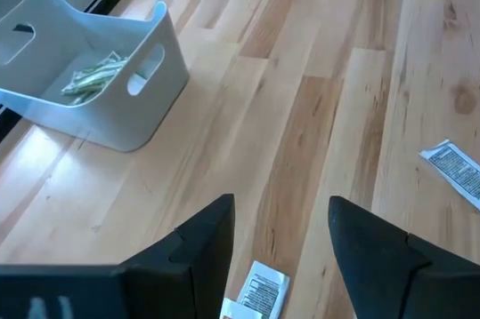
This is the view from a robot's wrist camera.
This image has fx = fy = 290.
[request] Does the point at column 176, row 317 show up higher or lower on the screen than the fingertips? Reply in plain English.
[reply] In the image, the point at column 176, row 317 appears lower than the fingertips.
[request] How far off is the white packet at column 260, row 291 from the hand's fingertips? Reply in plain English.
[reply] Looks like 0.126 meters.
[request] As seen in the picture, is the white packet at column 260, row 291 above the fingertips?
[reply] No.
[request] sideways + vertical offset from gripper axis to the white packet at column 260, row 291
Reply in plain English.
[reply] Go 0.010 meters to the left and 0.105 meters down.
